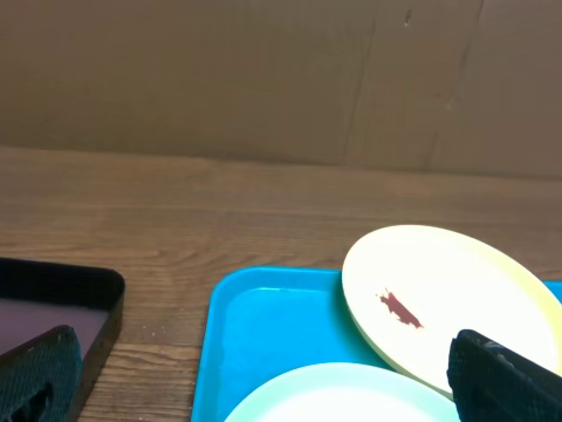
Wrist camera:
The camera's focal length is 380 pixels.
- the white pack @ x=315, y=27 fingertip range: Not visible.
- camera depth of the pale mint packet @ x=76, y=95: No pale mint packet in view.
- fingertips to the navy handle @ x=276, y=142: Navy handle not visible.
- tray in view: Yes.
